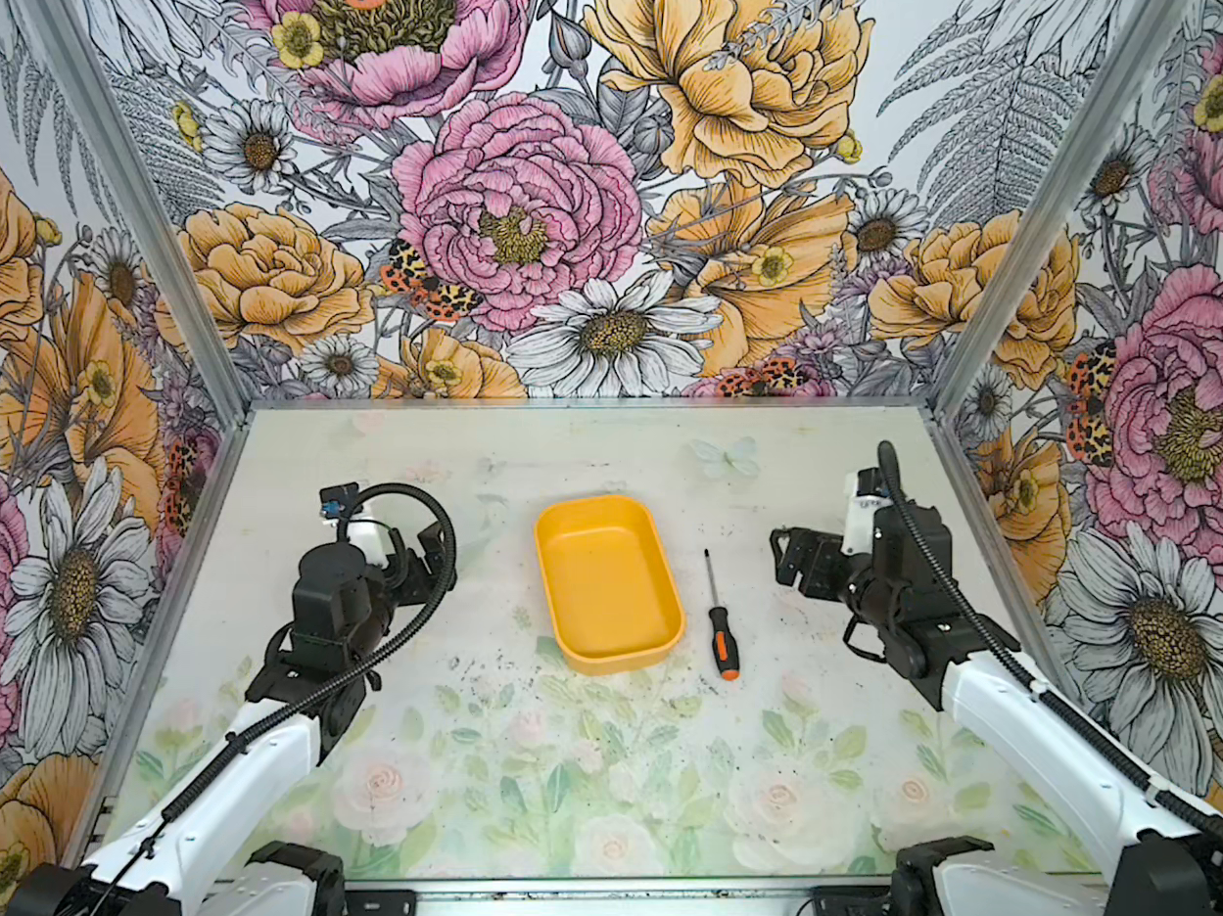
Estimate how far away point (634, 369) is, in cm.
123.2
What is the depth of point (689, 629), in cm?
98.4
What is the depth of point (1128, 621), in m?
0.883
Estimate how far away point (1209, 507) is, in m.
0.774
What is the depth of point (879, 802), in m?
0.839
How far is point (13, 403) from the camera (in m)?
0.771
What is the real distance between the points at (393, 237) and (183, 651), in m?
0.622
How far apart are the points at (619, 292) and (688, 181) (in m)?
0.193
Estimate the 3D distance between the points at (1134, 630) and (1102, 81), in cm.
64.8
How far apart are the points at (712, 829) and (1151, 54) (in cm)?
99.1
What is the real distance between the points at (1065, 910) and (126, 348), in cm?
112.6
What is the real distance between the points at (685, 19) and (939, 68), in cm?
31.0
